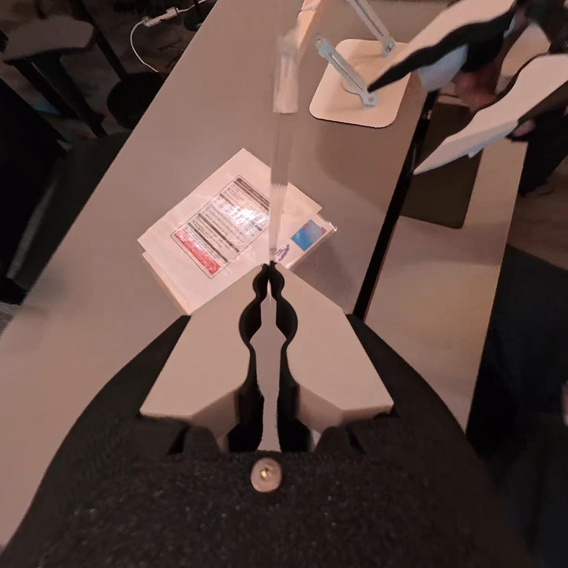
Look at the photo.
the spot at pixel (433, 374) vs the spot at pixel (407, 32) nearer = the spot at pixel (433, 374)
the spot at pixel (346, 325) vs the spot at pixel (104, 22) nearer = the spot at pixel (346, 325)
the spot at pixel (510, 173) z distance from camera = 46 centimeters
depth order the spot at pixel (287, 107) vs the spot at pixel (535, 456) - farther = the spot at pixel (535, 456)
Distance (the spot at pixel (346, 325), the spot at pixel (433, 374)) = 35 centimeters
